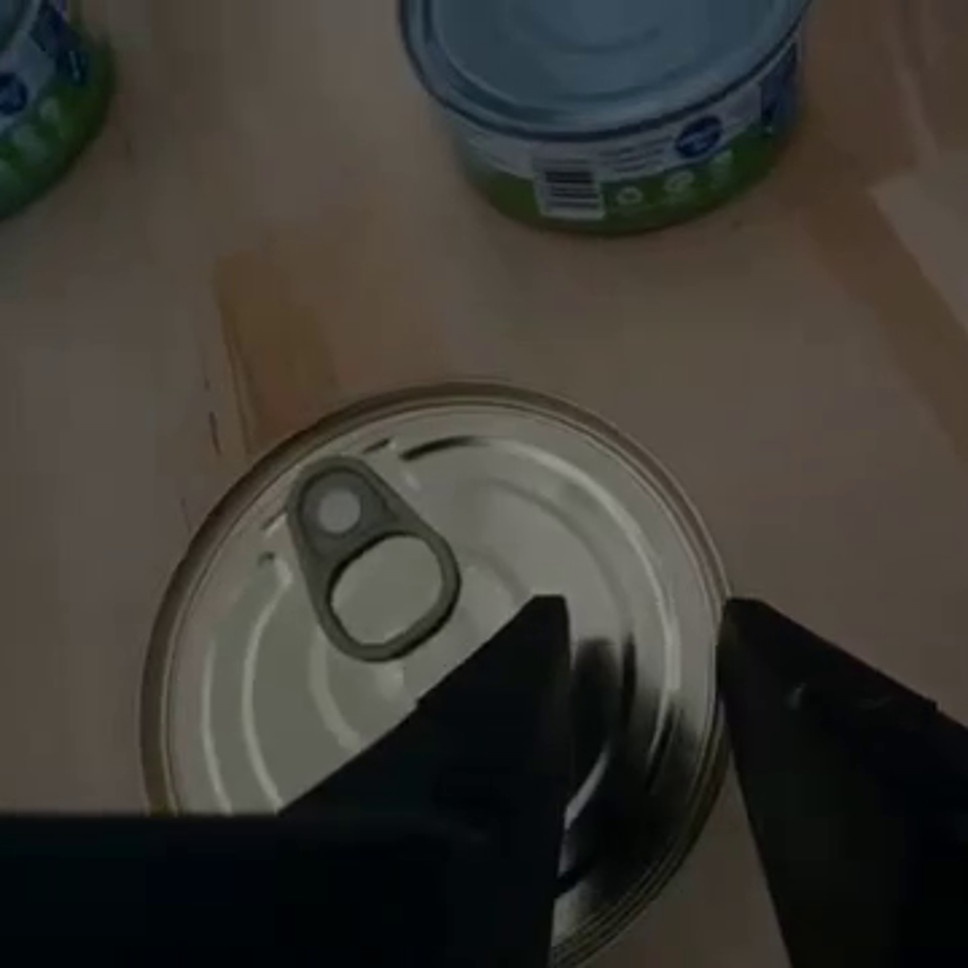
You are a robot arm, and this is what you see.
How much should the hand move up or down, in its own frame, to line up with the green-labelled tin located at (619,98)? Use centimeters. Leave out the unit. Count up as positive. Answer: 6.9
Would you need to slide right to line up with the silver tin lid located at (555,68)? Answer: no
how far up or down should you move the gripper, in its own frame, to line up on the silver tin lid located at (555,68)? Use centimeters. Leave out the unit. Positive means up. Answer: 7.5
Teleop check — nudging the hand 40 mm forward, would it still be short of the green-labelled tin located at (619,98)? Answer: yes
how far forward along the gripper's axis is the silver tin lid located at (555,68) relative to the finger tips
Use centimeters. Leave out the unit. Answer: 8.8
